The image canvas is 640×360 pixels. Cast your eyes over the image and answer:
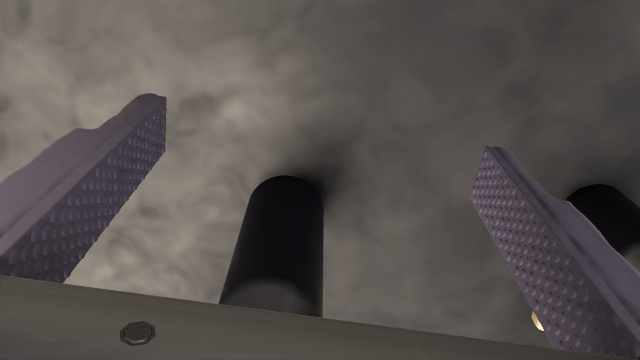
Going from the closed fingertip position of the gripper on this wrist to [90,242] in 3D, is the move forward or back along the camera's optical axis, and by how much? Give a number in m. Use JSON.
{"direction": "back", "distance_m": 0.066}

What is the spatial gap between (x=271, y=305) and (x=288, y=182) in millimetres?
95

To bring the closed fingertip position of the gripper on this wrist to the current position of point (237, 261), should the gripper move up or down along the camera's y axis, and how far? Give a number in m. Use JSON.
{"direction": "down", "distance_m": 0.048}

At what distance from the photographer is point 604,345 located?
0.115m

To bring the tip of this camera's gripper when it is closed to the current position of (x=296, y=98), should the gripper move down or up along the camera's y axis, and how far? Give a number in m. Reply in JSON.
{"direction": "up", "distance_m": 0.030}

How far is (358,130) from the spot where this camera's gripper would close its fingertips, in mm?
73

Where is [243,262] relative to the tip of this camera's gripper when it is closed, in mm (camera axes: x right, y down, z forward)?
(-34, 48, 6)

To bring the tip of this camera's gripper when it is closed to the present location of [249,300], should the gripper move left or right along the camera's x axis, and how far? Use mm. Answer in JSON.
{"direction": "left", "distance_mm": 29}

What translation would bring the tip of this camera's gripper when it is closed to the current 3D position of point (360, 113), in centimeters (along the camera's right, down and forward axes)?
(2.0, -2.3, 6.4)

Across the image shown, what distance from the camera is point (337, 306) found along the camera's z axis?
32.8 centimetres

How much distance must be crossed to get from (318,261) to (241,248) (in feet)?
0.116

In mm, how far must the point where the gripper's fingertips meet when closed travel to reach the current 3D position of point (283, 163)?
81

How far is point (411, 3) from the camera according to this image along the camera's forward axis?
0.248 meters

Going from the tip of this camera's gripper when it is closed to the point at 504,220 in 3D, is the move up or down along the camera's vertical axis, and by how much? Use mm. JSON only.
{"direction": "down", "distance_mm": 27}

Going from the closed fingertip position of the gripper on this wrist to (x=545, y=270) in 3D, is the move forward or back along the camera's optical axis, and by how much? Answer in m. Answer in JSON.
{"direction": "back", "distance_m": 0.063}

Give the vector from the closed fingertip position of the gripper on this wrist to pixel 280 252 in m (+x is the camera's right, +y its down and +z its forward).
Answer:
(-0.018, 0.044, 0.007)

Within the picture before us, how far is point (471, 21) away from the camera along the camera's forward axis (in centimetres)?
25.1

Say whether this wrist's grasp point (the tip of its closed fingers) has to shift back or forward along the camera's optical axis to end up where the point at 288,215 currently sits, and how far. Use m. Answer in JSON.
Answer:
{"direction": "forward", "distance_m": 0.036}

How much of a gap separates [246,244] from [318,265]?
3.4cm

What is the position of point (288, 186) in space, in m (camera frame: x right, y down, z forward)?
(-0.017, 0.004, 0.272)
